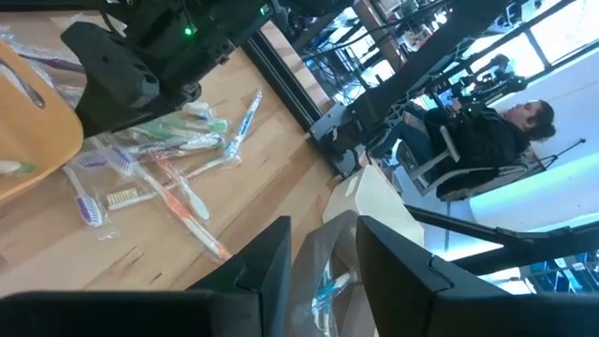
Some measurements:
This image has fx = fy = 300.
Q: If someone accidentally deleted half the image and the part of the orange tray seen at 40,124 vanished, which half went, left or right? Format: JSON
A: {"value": "left"}
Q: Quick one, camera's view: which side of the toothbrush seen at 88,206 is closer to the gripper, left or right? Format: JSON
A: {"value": "right"}
